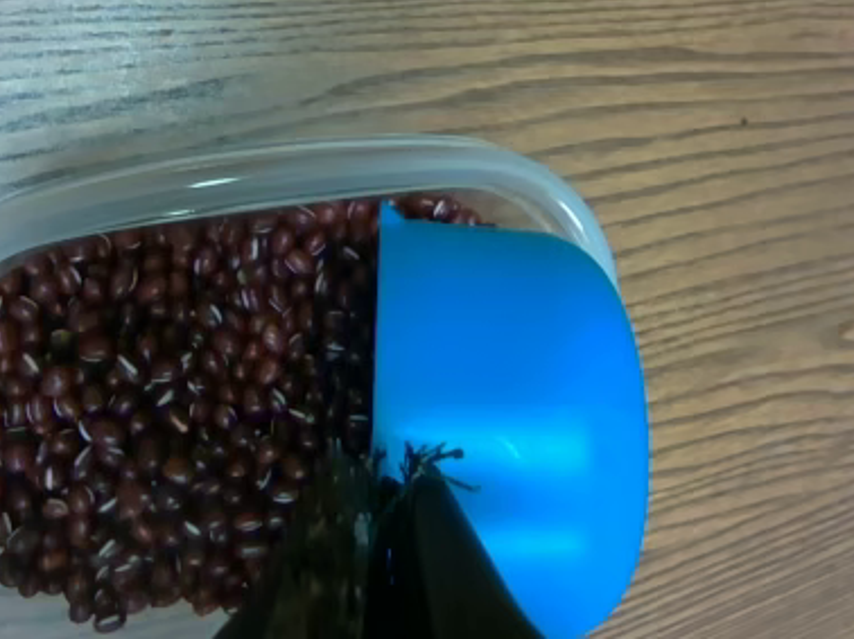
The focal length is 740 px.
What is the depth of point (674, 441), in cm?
28.2
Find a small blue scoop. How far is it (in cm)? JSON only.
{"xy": [507, 360], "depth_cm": 11.3}
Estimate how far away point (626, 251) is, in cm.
26.6
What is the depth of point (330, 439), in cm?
18.1
